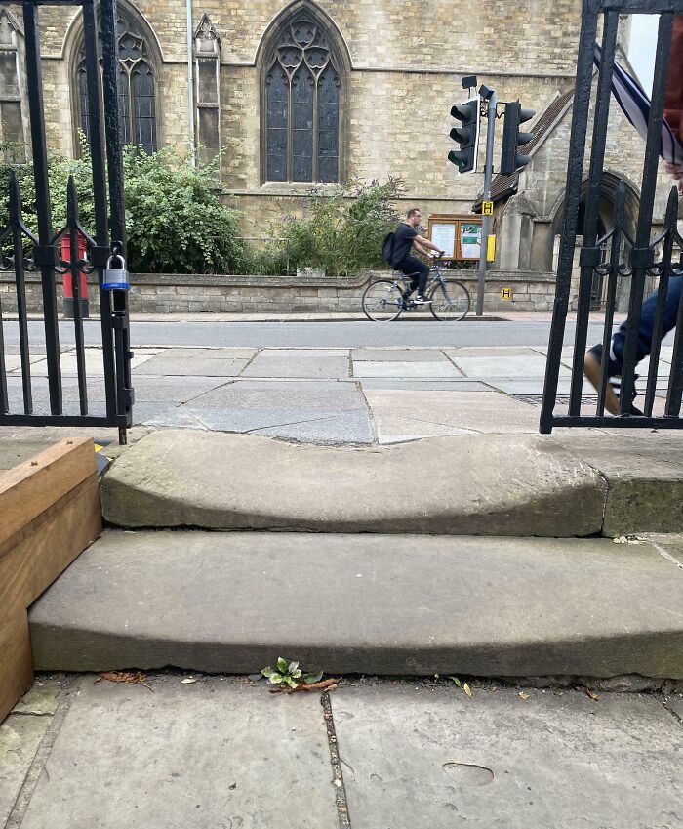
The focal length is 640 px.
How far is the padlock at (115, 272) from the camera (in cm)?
236.7
